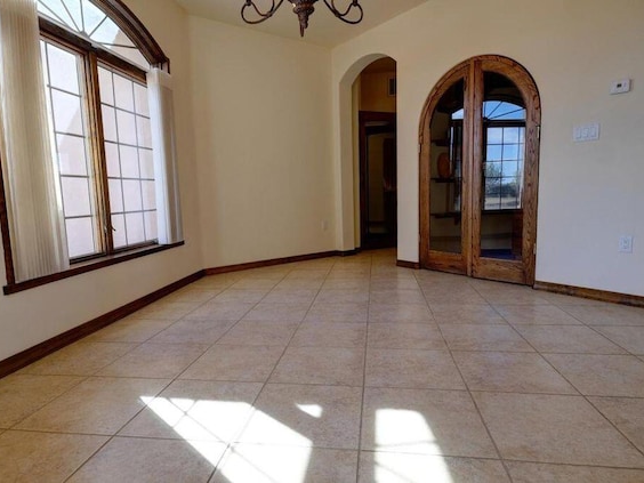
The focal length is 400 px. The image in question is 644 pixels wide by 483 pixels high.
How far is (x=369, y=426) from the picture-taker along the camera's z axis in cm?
163

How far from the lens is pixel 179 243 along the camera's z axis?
410 centimetres

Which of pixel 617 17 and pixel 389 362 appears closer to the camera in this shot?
pixel 389 362

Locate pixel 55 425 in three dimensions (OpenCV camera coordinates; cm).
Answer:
(-115, 79, 168)

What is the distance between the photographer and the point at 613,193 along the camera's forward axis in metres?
3.17

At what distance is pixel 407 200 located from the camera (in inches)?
189

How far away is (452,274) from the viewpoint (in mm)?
4385

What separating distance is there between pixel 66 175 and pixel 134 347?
54.8 inches

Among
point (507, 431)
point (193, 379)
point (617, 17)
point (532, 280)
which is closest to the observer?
point (507, 431)

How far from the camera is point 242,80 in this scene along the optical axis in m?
4.77

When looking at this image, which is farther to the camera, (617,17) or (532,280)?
(532,280)

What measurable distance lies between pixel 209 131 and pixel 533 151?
3.40 metres

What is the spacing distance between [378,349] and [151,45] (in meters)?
3.34

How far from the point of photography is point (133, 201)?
3.66 meters

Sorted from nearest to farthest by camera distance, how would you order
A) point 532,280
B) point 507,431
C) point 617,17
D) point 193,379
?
point 507,431 → point 193,379 → point 617,17 → point 532,280

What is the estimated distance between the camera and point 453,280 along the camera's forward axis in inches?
163

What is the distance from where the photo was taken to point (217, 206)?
4713 millimetres

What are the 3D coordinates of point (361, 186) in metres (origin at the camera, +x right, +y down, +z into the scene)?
(0.61, -0.85, 6.17)

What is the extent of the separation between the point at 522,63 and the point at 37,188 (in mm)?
3974

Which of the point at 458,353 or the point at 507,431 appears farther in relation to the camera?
the point at 458,353

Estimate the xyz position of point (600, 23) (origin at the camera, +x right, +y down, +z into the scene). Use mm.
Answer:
(2165, -1699, 3111)

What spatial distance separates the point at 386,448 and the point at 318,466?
0.90 feet

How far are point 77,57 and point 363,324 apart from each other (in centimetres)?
294
